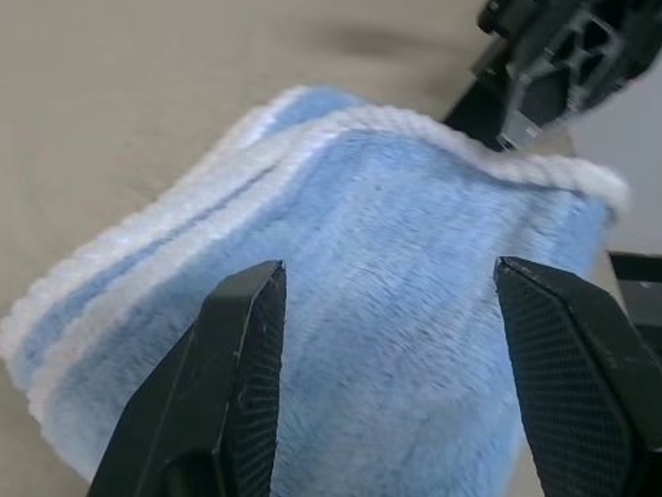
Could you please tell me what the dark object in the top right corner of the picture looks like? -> It looks like a black mechanical part, possibly another robot gripper.
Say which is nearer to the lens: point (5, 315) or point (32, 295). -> point (32, 295)
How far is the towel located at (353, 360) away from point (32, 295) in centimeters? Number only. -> 8.7
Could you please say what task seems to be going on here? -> Folding a cloth
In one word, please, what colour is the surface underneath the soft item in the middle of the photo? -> Beige
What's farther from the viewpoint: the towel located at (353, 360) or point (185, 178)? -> point (185, 178)
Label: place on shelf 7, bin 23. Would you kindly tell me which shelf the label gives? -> The label gives shelf 7.
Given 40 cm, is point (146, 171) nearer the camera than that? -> Yep.
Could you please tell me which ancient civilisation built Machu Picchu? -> The Inca
